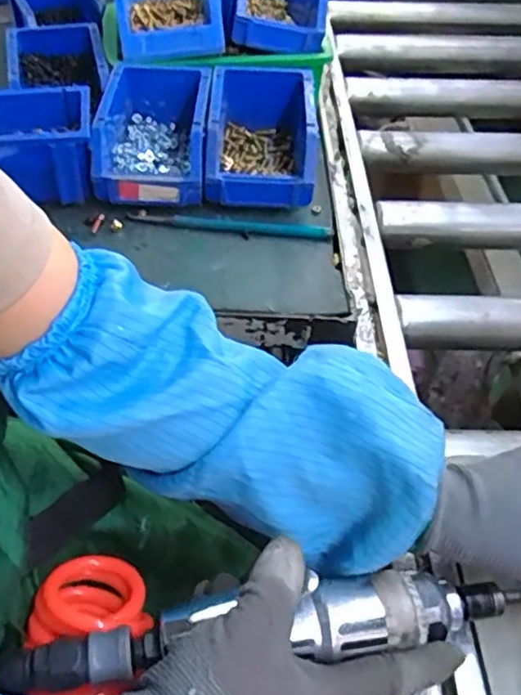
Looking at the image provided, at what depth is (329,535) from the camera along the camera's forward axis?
34.3 centimetres

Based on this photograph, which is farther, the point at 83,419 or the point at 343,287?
the point at 343,287

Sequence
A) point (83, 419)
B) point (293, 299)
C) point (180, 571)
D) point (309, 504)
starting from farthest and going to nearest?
point (293, 299)
point (180, 571)
point (309, 504)
point (83, 419)

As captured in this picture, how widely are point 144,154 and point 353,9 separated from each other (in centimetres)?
73.1

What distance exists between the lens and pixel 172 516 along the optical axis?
1.400 ft

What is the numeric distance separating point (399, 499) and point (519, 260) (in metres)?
0.770

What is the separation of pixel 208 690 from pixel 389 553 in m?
0.109

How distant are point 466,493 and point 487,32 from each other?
1033 millimetres

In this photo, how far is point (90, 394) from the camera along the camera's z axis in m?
0.310

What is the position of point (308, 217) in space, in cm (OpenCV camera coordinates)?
(4.5, -12.3, 59.7)

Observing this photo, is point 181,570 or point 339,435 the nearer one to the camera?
point 339,435

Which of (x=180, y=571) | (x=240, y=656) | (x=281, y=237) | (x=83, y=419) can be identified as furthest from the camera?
(x=281, y=237)

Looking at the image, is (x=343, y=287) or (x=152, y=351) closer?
(x=152, y=351)

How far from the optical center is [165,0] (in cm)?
72.4

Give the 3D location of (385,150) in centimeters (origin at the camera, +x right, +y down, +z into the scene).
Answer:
(15.2, -24.1, 77.5)

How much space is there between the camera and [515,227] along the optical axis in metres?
0.681

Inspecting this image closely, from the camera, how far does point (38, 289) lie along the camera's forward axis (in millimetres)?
282

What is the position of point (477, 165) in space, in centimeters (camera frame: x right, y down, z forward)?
(26.6, -22.4, 79.0)

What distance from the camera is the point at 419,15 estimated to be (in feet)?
3.679

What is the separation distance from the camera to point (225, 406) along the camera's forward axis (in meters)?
0.316

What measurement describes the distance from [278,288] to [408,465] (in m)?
0.247

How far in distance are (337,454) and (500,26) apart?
105.4 cm

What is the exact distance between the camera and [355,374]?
1.072ft
